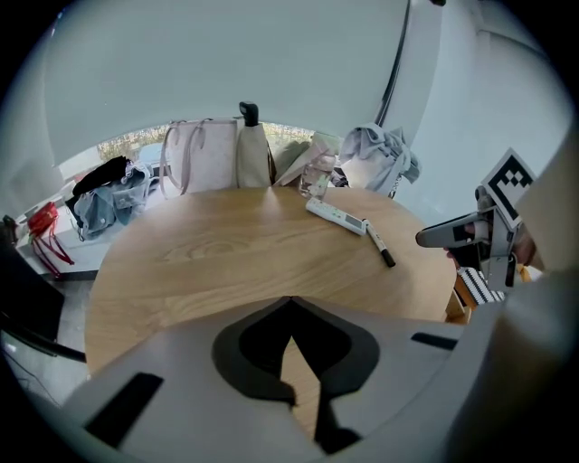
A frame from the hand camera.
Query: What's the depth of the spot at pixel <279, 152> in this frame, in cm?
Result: I'd say 46.8 centimeters.
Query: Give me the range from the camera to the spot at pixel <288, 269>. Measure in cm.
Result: The spot at pixel <288, 269> sits about 20.2 centimeters away.
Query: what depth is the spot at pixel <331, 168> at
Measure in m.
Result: I'd estimate 0.326 meters.
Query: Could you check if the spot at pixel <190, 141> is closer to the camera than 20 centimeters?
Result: No
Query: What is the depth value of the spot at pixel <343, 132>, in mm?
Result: That's 649 millimeters.
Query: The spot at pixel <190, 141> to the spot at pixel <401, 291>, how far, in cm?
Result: Estimated: 58.2 centimeters.
